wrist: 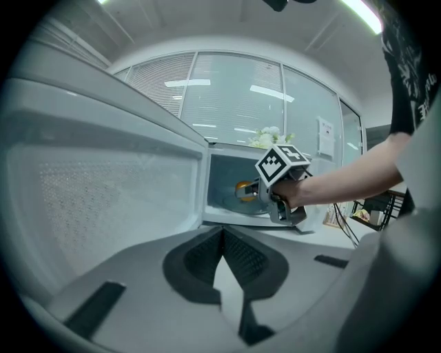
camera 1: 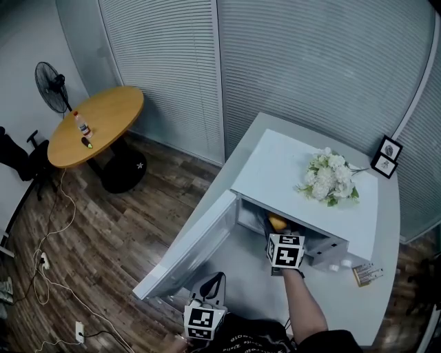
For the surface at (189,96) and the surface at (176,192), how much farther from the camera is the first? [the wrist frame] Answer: 742 mm
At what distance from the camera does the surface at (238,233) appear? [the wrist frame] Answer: 88 mm
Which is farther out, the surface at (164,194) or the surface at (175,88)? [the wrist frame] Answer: The surface at (175,88)
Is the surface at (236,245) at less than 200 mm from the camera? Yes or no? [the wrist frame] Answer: Yes
